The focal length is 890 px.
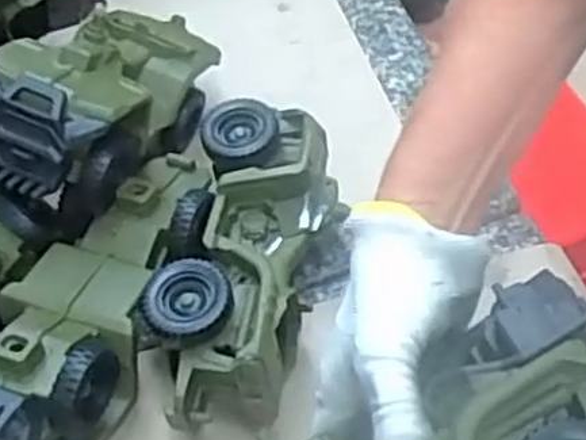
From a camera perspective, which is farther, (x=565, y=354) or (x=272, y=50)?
(x=272, y=50)

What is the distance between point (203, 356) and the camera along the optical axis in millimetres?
453

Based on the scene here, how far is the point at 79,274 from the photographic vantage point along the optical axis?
0.478 metres

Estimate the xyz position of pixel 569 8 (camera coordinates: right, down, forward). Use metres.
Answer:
(0.115, -0.088, 0.363)

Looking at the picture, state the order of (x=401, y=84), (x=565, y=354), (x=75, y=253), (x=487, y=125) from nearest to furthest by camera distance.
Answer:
(x=565, y=354) → (x=487, y=125) → (x=75, y=253) → (x=401, y=84)

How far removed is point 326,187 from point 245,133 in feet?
0.186

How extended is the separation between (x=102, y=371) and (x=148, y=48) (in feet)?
0.712

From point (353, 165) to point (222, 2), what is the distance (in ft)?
0.527

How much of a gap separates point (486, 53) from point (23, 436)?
0.271m

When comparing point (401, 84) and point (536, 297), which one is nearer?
point (536, 297)

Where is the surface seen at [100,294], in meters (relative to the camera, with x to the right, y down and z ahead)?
(-0.099, 0.038, 0.468)

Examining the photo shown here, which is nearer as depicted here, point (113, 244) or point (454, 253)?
point (454, 253)

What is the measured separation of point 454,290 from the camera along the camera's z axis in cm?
39.4

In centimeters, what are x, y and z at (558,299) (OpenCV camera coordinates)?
(10.5, 3.2, 34.5)

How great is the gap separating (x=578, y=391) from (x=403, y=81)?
1.117 feet

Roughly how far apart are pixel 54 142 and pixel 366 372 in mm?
199

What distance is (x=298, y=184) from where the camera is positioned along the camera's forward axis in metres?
0.504

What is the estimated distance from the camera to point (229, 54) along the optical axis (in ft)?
2.093

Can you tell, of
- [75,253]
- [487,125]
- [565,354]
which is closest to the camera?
[565,354]

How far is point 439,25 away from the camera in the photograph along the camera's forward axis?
5.003 ft

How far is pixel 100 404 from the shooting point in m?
0.438

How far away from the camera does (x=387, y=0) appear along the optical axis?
0.669m

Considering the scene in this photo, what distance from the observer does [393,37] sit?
65.0cm
